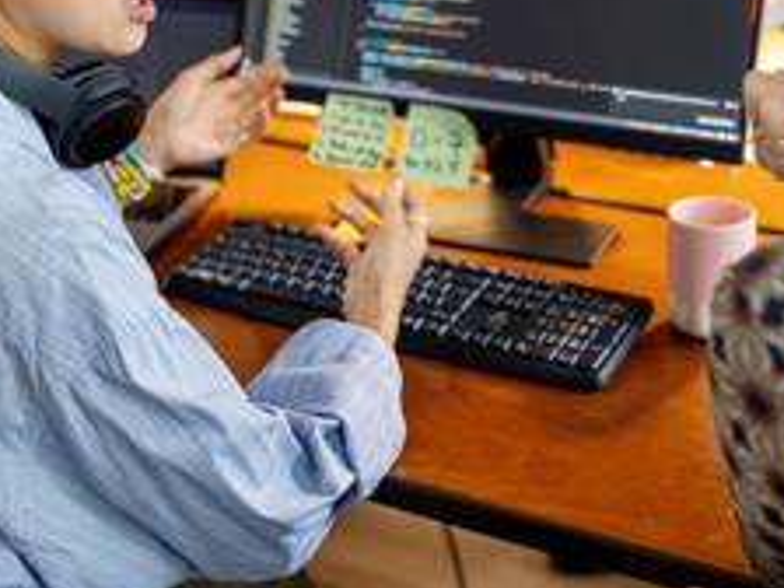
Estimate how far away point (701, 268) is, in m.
1.399
